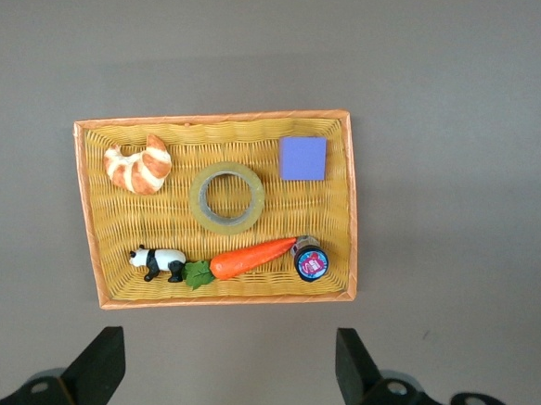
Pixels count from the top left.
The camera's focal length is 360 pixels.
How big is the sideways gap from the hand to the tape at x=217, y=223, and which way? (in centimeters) left by 4.3 centimeters
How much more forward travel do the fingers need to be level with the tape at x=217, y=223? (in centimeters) 38.2 centimeters
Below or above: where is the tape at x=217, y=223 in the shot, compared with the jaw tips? above
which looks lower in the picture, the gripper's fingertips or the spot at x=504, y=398 the spot at x=504, y=398
